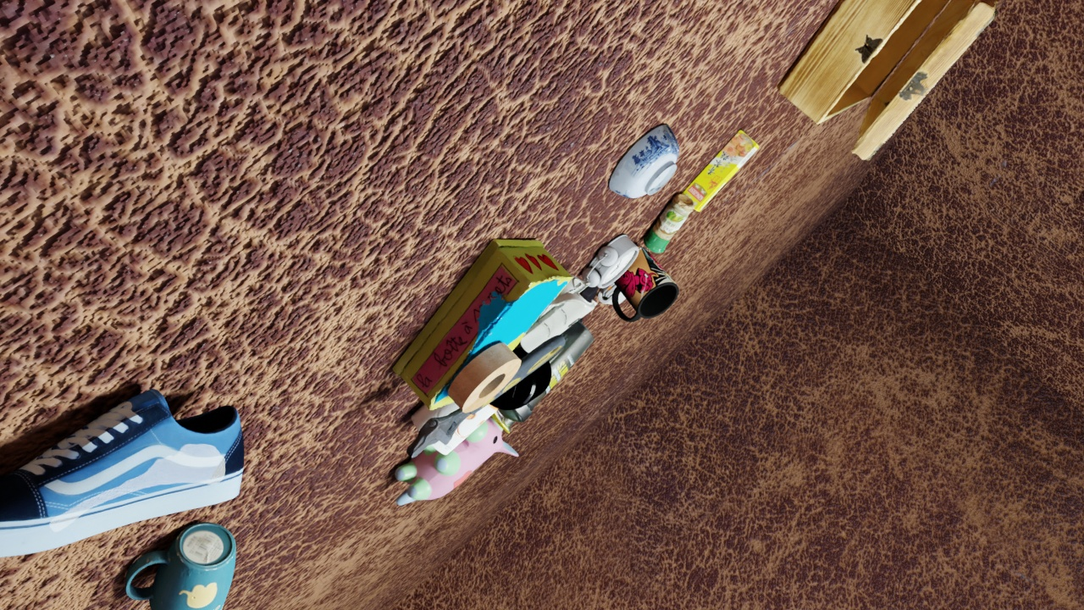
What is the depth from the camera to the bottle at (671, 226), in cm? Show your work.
Edge pixels: (688, 196), (649, 251)
Actual span parallel to the image plane ≈ 11.7 cm
Span in the image = √((688 − 649)² + (251 − 196)²) = 67 px
Focal length ≈ 780 px
Depth = focal length × actual span ÷ span in the image = 780 × 11.7 ÷ 67 = 136.2 cm
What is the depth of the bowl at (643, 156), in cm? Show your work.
Edge pixels: (670, 128), (616, 194)
Actual span parallel to the image plane ≈ 11.2 cm
Span in the image = √((670 − 616)² + (194 − 128)²) = 85 px
Depth = focal length × actual span ÷ span in the image = 780 × 11.2 ÷ 85 = 102.8 cm
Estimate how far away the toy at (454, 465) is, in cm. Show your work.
Edge pixels: (396, 503), (508, 443)
Actual span parallel to the image plane ≈ 22.4 cm
Span in the image = √((508 − 396)² + (503 − 443)²) = 127 px
Depth = focal length × actual span ÷ span in the image = 780 × 22.4 ÷ 127 = 137.6 cm
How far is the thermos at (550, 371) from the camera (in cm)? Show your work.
Edge pixels: (497, 422), (590, 332)
Actual span parallel to the image plane ≈ 22.5 cm
Span in the image = √((590 − 497)² + (422 − 332)²) = 129 px
Depth = focal length × actual span ÷ span in the image = 780 × 22.5 ÷ 129 = 136.0 cm
